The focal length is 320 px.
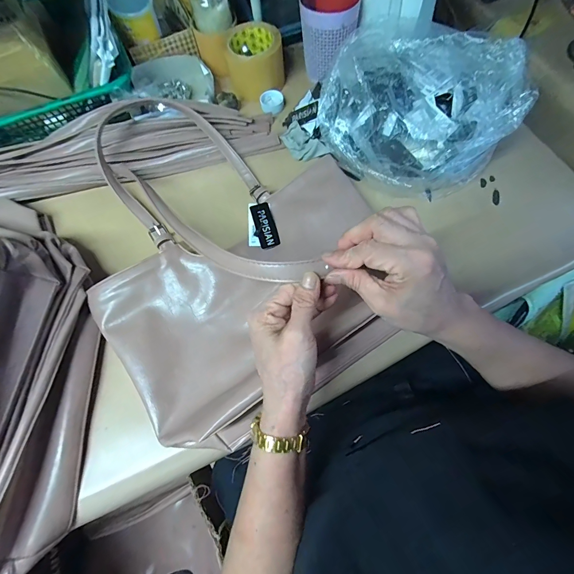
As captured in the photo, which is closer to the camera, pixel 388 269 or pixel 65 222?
pixel 388 269

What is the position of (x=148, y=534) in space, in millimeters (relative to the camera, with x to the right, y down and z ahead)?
(-332, 596, 781)

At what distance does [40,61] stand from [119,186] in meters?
0.249

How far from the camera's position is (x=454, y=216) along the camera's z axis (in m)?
0.485

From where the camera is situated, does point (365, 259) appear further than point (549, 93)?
No

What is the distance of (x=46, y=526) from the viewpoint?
35.5 centimetres

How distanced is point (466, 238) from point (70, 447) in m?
0.600

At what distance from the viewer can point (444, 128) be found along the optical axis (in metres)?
0.467

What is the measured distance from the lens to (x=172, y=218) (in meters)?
0.421

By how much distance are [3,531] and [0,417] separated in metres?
0.111

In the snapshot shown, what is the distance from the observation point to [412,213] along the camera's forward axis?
0.288 meters

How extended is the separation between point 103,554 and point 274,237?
2.778 ft

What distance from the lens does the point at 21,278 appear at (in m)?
0.394

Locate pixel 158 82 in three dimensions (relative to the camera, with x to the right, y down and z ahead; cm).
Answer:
(-24.0, -38.5, 61.9)

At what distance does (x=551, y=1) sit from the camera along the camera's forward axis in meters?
0.710

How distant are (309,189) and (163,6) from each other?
20.75 inches

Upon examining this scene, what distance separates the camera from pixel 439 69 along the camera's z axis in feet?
1.664

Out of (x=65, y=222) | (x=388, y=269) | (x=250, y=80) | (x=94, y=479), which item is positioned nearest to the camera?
(x=388, y=269)

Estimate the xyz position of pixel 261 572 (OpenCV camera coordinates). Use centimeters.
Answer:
(-2.0, 22.5, 25.2)

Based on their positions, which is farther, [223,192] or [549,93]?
[549,93]

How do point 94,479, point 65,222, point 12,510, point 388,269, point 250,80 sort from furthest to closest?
point 250,80, point 65,222, point 94,479, point 12,510, point 388,269

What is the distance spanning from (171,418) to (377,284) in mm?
288

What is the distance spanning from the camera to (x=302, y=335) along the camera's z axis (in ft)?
0.841
